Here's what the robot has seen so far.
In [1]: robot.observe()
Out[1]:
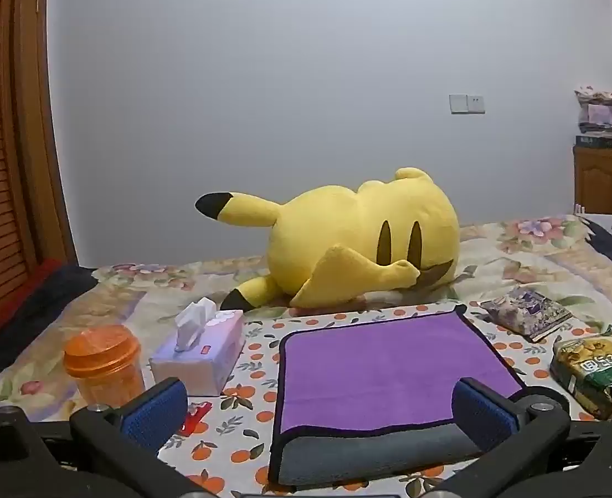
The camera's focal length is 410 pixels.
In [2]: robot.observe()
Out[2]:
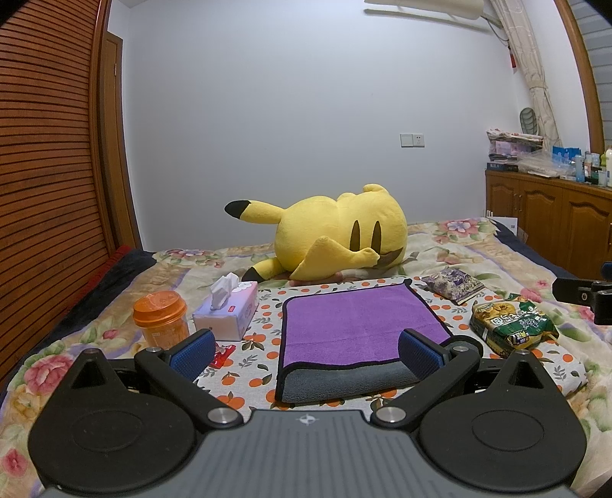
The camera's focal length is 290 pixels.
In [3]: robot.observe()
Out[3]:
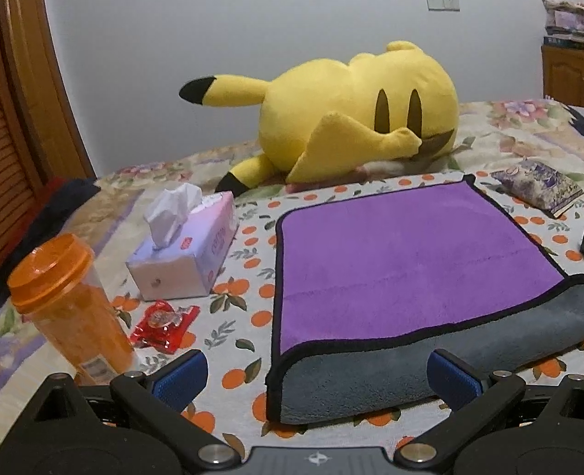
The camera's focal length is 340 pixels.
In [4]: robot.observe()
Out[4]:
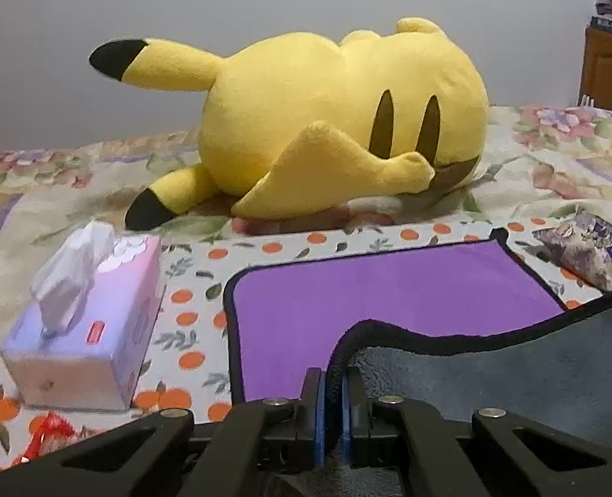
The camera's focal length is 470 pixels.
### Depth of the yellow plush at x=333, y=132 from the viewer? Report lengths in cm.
46.1 cm

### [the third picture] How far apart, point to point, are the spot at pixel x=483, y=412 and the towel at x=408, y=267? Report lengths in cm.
27.2 cm

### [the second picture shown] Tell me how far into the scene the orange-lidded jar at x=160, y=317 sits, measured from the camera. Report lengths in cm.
33.8 cm

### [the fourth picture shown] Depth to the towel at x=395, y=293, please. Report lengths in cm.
40.4 cm

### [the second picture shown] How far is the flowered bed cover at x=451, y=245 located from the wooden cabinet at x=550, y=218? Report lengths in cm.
85.7 cm

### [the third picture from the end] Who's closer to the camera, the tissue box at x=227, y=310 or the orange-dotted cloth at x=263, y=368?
the orange-dotted cloth

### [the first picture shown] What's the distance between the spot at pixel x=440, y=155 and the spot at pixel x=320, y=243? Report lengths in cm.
126.5 cm

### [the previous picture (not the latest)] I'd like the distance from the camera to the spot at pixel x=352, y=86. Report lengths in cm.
56.8 cm

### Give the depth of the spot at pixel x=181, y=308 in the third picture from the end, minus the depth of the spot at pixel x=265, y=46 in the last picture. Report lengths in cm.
-18.4 cm

